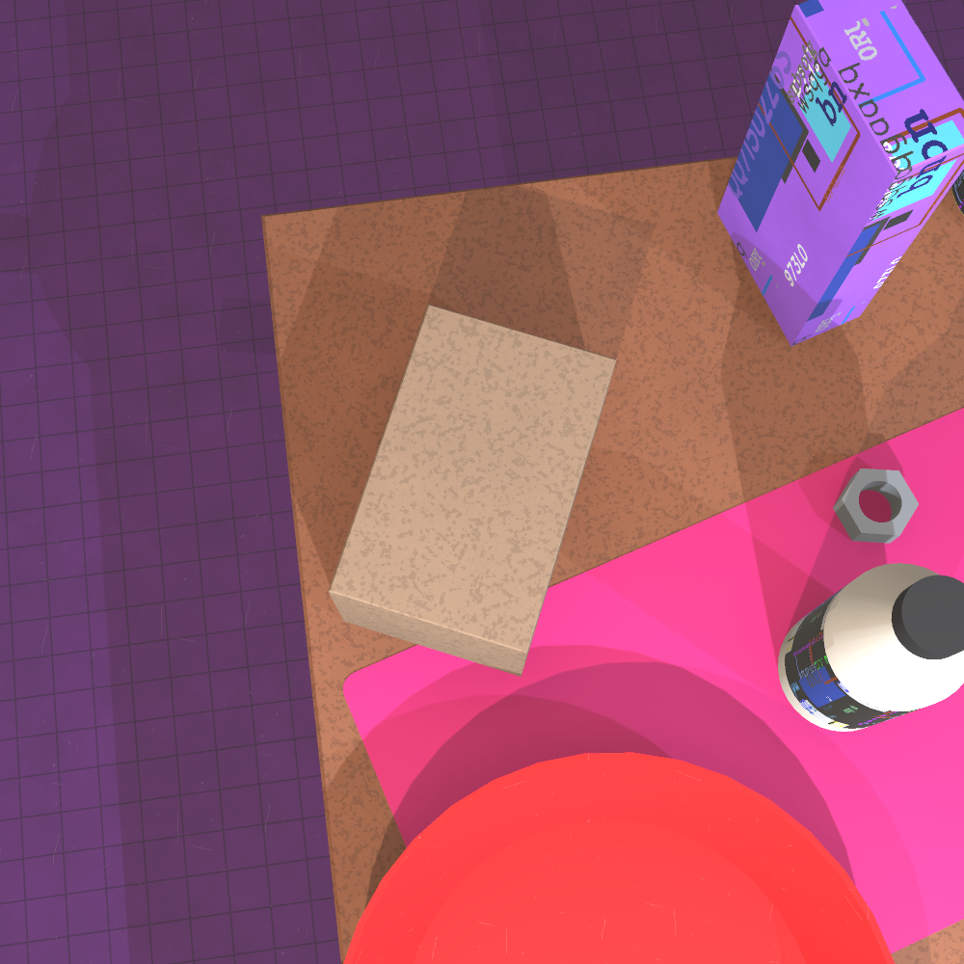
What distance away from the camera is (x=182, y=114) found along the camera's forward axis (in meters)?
1.594

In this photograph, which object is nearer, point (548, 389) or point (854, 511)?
point (548, 389)

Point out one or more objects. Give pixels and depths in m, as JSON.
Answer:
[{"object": "box", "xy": [471, 490], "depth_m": 0.597}, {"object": "nut", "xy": [887, 488], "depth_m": 0.667}]

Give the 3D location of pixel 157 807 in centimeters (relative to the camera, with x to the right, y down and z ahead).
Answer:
(-32.6, 32.7, 138.5)

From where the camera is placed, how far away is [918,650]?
0.513 m

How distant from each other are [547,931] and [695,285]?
12.81 inches

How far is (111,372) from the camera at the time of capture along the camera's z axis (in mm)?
1509

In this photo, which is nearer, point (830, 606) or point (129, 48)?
point (830, 606)

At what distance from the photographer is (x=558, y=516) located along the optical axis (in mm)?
594

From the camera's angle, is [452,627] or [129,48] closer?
[452,627]

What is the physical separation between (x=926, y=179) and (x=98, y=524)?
110.0 centimetres

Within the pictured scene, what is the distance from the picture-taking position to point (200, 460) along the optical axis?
4.865 ft

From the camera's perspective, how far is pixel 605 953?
615 mm

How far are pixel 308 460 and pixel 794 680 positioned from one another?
10.03 inches

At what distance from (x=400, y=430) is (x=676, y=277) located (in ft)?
0.622

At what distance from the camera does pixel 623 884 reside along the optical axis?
0.623 metres

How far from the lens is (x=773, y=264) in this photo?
67.4cm

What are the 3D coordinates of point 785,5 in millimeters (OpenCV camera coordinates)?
(361, -567, 1638)
